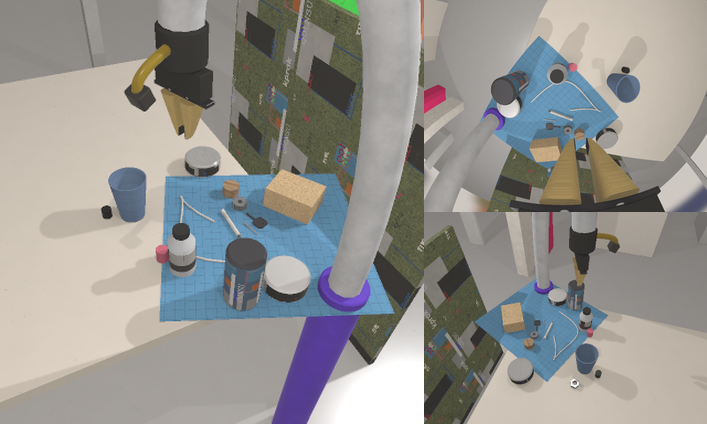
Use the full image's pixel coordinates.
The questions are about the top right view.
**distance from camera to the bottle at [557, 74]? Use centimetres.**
24.5 centimetres.

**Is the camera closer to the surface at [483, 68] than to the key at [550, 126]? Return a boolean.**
False

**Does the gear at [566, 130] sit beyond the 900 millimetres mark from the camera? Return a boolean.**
False

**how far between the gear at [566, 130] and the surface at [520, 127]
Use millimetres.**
174 millimetres.

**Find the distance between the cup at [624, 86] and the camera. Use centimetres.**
33.1 centimetres.

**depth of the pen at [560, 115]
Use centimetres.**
39.2 centimetres.

